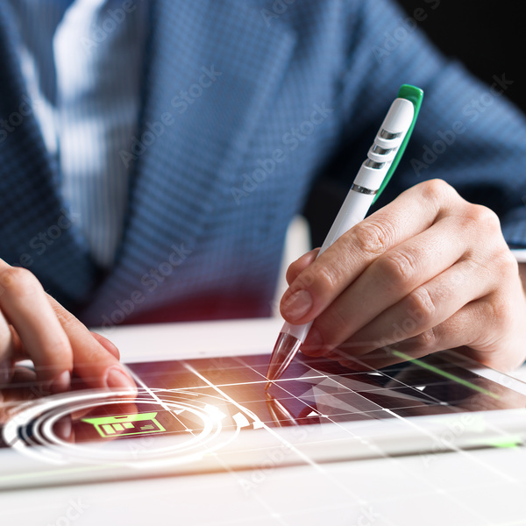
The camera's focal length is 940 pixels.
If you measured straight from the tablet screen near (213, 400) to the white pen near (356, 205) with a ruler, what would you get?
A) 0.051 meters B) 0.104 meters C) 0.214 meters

B

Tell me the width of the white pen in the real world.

0.010 meters

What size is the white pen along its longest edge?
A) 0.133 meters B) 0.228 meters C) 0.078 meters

A

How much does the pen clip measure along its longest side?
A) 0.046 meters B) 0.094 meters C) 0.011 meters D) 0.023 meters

A

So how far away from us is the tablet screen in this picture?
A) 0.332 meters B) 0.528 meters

A

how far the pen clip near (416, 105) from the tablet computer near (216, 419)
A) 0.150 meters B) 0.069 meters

A

